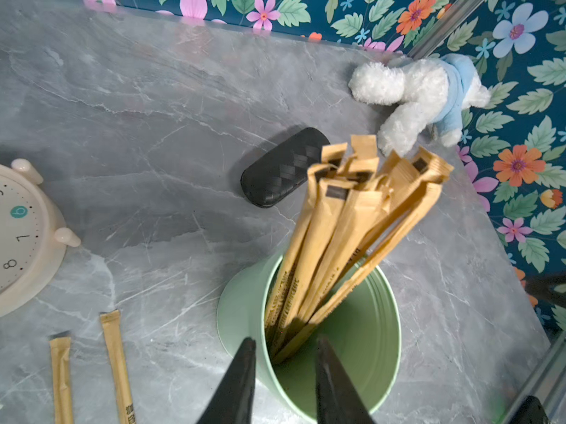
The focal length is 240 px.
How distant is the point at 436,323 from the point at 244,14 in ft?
1.955

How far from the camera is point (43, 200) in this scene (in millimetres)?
209

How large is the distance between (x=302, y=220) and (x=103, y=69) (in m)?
0.337

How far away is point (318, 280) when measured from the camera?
0.159m

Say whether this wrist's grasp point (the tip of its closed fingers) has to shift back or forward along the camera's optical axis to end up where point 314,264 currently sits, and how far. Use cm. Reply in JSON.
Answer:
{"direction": "forward", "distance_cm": 4.9}

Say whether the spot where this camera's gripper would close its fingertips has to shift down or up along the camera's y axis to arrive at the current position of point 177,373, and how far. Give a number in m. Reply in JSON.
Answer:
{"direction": "down", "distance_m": 0.097}

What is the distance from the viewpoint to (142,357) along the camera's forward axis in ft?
0.747

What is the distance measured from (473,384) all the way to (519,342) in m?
0.175

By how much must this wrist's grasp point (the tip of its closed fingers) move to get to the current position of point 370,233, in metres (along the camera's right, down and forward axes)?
(0.049, -0.039, 0.045)

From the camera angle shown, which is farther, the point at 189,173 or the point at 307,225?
the point at 189,173

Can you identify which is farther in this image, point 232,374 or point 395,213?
point 395,213

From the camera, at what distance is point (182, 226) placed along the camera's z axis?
278mm

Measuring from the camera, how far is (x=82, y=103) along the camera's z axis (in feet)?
0.915

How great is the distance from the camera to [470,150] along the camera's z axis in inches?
24.22

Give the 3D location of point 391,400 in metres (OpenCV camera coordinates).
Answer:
(0.145, 0.235, 0.311)

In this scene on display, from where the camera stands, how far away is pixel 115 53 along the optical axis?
31.3 cm

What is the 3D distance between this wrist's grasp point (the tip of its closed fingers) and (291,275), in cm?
5.9

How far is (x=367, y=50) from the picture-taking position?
576 mm

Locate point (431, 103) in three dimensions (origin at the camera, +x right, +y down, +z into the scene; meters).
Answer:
(0.284, -0.194, 0.444)

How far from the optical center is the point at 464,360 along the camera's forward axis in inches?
15.08

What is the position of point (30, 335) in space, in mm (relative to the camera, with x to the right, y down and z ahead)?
(-212, 97, 205)

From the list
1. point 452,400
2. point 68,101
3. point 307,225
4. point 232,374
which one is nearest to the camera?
point 232,374

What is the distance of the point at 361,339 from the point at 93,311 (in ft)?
0.787

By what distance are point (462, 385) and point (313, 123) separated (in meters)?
0.464

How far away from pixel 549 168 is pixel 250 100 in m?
0.639

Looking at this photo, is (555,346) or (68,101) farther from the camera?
(555,346)

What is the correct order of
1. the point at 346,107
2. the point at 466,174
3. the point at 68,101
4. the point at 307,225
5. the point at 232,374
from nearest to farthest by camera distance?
the point at 232,374 < the point at 307,225 < the point at 68,101 < the point at 346,107 < the point at 466,174
